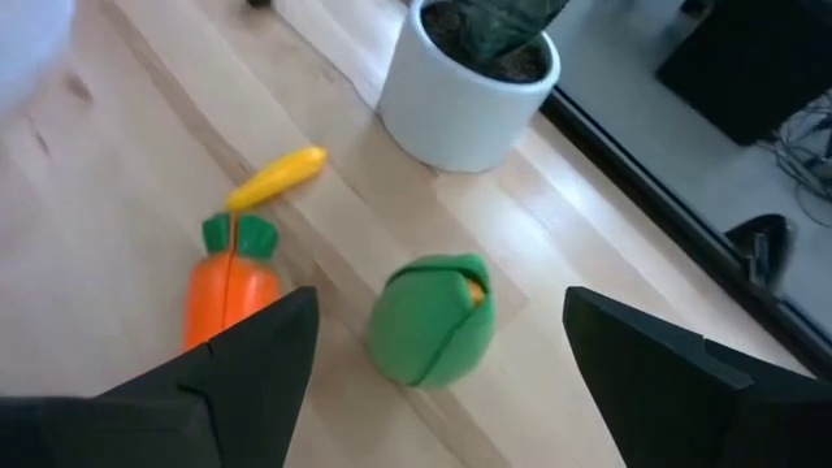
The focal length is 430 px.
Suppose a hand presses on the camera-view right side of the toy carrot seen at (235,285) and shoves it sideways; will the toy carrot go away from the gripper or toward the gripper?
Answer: away from the gripper
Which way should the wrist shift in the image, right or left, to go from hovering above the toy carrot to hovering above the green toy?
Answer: right
